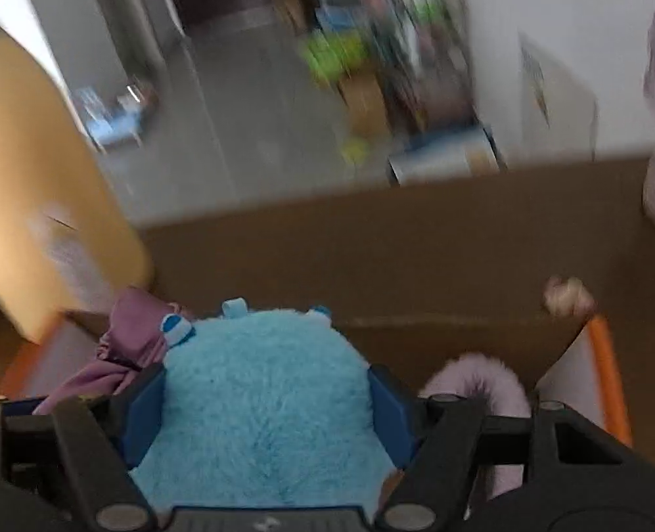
* **pixel (343, 40) distance to camera (m):** 2.38
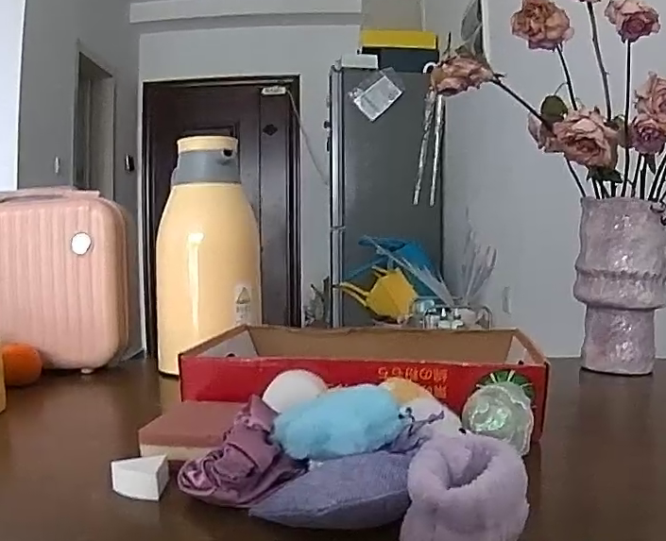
* **pixel (211, 46) distance to camera (m):** 5.14
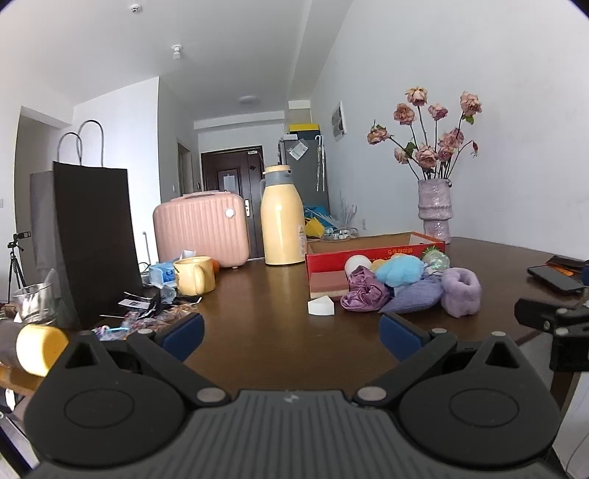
* **pixel (321, 23) distance to camera (m):** 1.88
